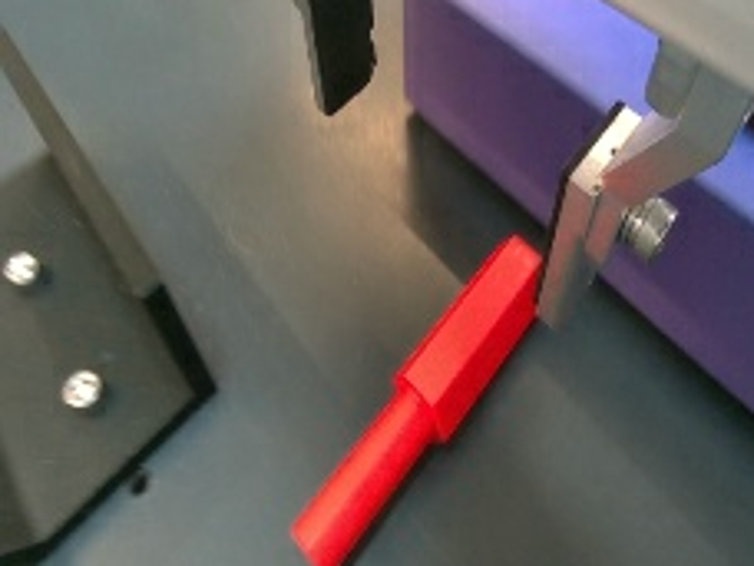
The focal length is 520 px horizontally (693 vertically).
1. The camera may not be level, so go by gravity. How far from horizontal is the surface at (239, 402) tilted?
0°.
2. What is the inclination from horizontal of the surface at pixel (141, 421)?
1°.
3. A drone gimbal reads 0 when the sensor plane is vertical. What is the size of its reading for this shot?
54°.
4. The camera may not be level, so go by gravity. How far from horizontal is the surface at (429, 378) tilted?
2°.
